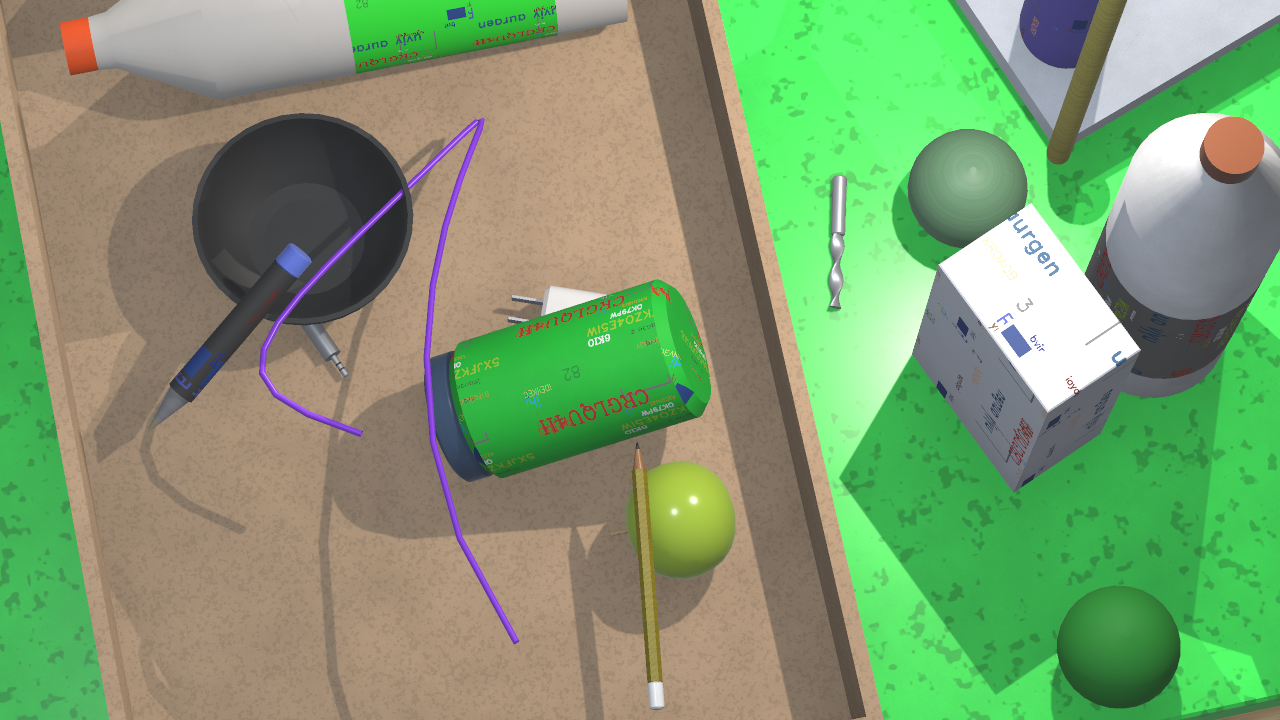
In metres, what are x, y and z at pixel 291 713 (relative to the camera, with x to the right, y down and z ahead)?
(-0.190, 0.192, 2.363)

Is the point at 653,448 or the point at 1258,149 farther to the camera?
the point at 653,448

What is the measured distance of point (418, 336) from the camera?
242.3 cm

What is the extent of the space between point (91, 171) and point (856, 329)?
1.442ft

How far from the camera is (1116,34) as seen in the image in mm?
2465

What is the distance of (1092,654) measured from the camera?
232.4 centimetres

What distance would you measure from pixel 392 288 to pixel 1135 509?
43.2 cm

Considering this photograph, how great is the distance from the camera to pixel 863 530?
7.878 feet

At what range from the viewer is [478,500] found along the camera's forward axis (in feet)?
7.868

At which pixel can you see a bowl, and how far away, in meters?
[306, 208], 2.434 meters

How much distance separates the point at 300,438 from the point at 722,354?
23.9cm

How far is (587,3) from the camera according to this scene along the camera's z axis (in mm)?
2411

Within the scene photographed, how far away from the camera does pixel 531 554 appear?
7.842 feet

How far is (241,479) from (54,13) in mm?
295

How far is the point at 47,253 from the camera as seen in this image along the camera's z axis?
2.426 metres

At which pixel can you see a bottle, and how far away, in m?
[1188,245], 2.190 m

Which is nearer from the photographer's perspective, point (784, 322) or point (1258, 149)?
point (1258, 149)

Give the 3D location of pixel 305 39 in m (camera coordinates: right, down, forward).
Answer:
(-0.184, -0.176, 2.391)

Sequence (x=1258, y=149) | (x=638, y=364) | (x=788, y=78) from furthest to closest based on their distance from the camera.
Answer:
(x=788, y=78) → (x=638, y=364) → (x=1258, y=149)
